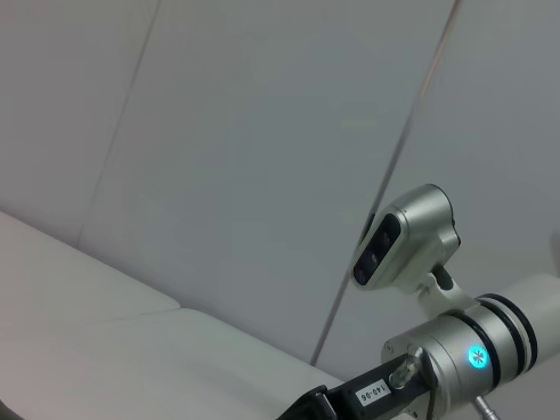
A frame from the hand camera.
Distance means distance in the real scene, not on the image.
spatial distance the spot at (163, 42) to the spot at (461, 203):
0.45 metres.
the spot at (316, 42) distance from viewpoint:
0.87 metres.
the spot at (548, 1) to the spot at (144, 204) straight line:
0.55 metres.
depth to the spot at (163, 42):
0.95 metres.
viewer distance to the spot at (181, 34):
0.94 metres.
